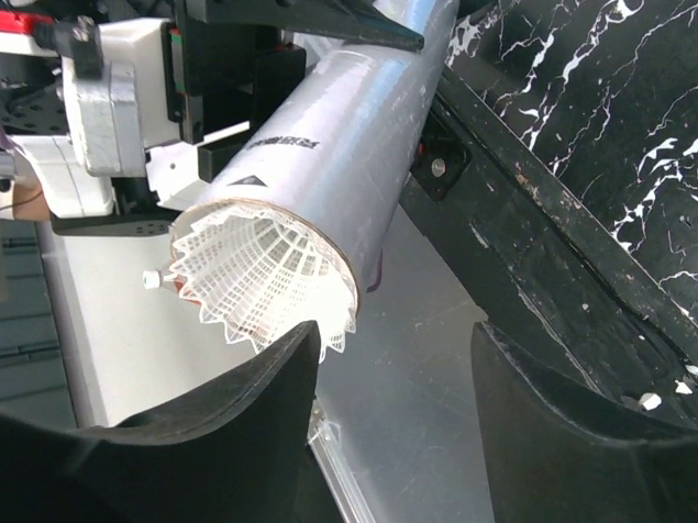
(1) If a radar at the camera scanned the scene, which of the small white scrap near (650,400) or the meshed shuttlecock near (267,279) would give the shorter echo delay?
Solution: the meshed shuttlecock
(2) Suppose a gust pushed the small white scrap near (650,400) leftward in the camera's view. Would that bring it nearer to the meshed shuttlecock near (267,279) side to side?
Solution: yes
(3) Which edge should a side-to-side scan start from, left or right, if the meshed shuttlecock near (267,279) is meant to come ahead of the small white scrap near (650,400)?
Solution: left
